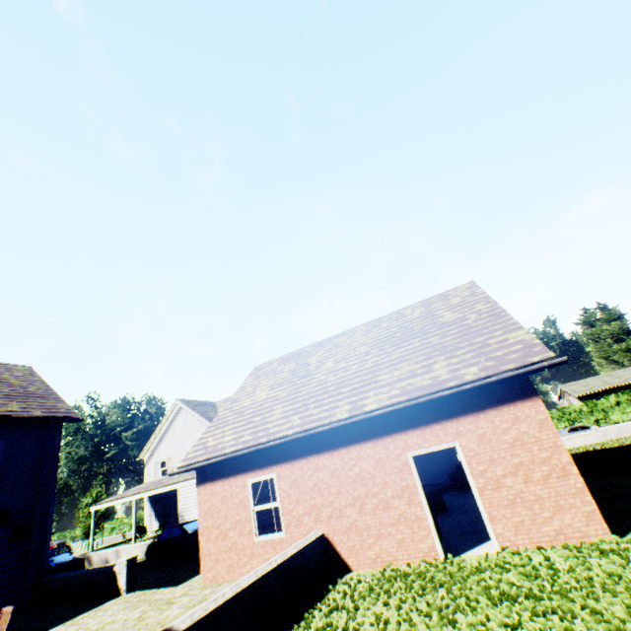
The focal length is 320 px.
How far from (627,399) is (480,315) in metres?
44.8

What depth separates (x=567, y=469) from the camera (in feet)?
21.2

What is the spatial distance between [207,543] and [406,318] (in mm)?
10317

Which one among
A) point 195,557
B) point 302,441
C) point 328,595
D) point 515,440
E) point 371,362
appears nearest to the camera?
point 328,595

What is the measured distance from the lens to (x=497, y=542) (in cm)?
660

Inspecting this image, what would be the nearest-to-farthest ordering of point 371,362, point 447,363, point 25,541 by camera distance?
1. point 447,363
2. point 371,362
3. point 25,541

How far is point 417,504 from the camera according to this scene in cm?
744

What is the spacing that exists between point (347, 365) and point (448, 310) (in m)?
4.28

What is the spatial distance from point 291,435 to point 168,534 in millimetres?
14139

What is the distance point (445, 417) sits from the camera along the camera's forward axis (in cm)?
771

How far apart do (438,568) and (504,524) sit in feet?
5.57

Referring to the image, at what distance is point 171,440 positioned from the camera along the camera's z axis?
102 feet

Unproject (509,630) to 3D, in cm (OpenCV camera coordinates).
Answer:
(248, 403, 404)

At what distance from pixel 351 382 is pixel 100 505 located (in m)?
28.0

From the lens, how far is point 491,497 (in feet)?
22.5

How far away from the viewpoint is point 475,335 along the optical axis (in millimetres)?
9172

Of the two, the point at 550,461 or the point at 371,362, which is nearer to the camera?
the point at 550,461

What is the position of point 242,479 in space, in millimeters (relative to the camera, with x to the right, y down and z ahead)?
(-2254, 5036, 9680)

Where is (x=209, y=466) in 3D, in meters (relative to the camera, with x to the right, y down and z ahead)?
(-3.48, 4.97, 10.35)

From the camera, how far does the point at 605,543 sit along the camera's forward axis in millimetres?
5695

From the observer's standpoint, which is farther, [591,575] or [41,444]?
[41,444]

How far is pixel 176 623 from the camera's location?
439 cm

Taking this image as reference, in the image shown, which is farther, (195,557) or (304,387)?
(195,557)
